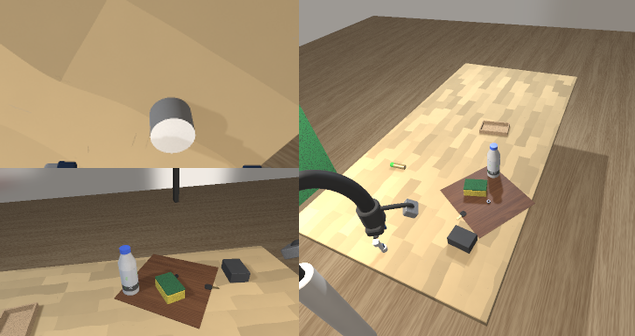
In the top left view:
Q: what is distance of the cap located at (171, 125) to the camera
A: 0.174 m
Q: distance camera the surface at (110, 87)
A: 0.183 m
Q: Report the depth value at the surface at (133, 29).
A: 0.169 m
